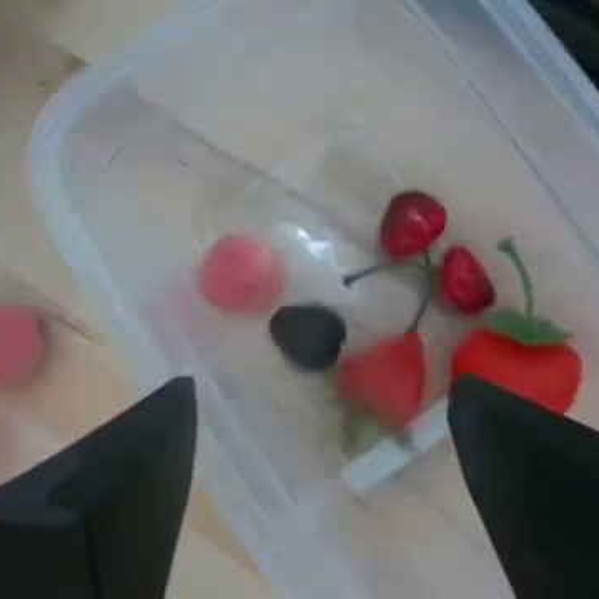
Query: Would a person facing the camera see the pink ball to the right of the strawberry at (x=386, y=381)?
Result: yes
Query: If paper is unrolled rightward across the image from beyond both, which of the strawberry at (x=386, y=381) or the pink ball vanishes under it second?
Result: the strawberry
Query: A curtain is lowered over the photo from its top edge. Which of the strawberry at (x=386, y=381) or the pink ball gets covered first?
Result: the pink ball
